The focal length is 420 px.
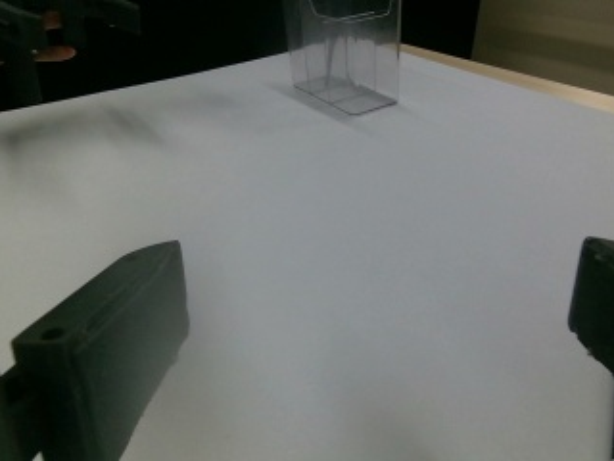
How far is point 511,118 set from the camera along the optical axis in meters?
0.36

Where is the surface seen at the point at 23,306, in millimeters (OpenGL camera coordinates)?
(-152, -41, -237)

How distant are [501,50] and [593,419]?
1665mm

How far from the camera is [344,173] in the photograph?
31.4cm

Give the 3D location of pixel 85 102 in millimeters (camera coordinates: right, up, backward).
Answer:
(-261, 152, -514)

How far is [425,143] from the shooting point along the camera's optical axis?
340 millimetres

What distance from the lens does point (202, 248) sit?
0.26m

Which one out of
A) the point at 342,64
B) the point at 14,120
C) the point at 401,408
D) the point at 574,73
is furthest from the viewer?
the point at 574,73

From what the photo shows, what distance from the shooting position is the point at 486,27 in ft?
4.97

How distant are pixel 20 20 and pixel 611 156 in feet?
1.42

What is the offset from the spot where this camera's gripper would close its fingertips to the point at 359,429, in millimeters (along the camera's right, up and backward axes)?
(2, -69, -45)

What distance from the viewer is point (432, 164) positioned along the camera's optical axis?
0.31 m

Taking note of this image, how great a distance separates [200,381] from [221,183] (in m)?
0.17

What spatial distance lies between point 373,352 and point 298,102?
0.33 metres

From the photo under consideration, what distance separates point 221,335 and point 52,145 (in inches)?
12.70

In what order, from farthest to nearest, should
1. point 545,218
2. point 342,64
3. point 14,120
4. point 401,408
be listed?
point 14,120, point 342,64, point 545,218, point 401,408

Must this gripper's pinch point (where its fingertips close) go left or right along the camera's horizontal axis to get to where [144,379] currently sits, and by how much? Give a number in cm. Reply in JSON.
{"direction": "left", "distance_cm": 4.5}

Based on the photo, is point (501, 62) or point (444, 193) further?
point (501, 62)

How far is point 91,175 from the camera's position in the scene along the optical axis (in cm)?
35.8

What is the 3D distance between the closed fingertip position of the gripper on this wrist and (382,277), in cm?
11.3

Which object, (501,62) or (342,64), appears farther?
(501,62)

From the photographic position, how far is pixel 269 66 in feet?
1.87

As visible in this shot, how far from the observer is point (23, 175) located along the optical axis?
37.0 centimetres

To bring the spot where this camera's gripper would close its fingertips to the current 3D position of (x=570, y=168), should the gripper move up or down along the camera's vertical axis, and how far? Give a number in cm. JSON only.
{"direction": "up", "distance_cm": 5.1}

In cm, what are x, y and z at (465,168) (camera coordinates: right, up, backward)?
(11.8, 4.6, -30.1)

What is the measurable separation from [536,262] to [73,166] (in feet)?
1.21

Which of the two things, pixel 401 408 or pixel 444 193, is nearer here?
pixel 401 408
